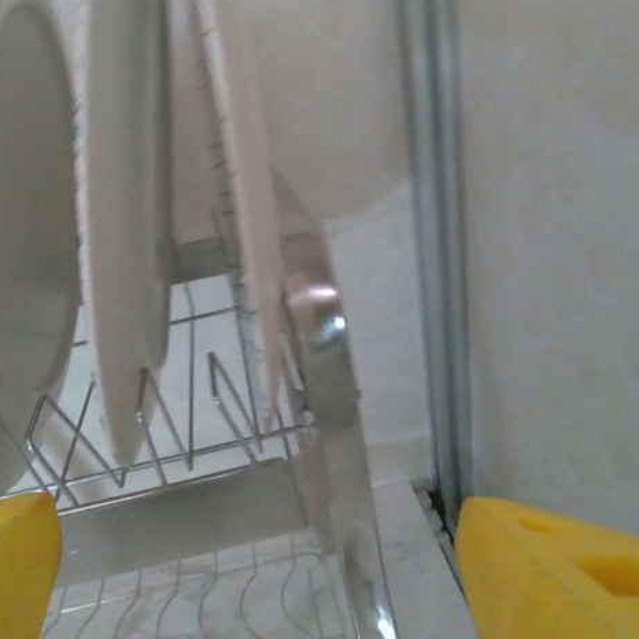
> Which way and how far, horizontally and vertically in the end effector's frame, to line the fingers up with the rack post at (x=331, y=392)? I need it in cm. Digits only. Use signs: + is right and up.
(2.8, -4.2)
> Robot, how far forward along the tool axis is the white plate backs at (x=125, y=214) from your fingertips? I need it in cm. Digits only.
7.5
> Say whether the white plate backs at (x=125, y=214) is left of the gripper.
yes
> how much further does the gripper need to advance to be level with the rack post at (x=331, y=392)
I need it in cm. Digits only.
10.6
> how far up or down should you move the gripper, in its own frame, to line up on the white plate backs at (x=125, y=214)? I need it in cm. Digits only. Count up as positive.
3.5
